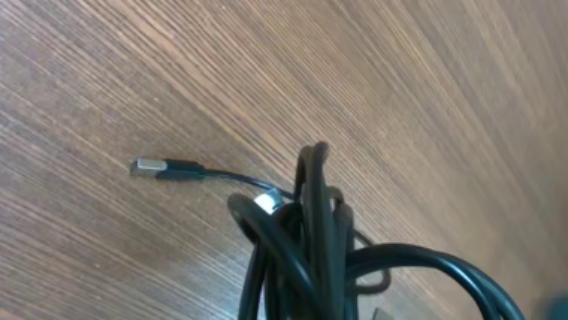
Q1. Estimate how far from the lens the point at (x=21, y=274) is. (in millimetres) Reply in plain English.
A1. Around 213 millimetres.

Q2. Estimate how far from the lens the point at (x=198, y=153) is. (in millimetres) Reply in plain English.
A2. Around 254 millimetres.

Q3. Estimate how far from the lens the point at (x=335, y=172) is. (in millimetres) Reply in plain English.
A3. Around 307 millimetres.

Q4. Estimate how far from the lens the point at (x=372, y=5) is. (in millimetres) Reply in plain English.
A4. Around 317 millimetres.

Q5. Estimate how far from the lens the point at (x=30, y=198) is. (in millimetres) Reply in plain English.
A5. Around 214 millimetres.

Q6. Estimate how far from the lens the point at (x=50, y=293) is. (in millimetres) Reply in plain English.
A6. Around 219 millimetres.

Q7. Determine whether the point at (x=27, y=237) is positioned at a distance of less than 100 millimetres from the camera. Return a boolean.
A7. False

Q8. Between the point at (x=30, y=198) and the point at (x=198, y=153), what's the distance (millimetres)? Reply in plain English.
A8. Looks like 76 millimetres.

